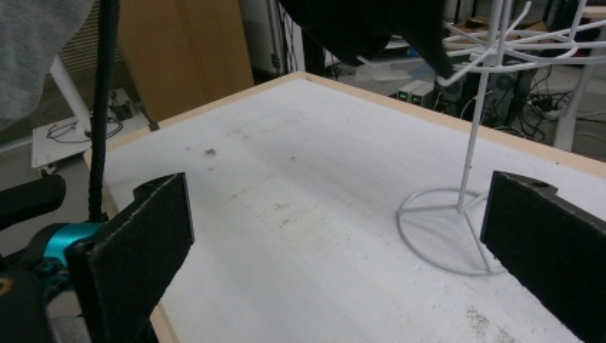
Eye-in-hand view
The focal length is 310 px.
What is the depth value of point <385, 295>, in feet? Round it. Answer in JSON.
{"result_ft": 1}
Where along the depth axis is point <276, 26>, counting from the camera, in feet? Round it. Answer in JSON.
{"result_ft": 8}
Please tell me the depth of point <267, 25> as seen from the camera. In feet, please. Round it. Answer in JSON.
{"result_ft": 8}
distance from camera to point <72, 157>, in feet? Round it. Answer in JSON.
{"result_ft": 7}
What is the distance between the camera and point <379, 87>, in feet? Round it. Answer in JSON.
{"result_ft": 9}
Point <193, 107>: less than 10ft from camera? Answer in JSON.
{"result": true}
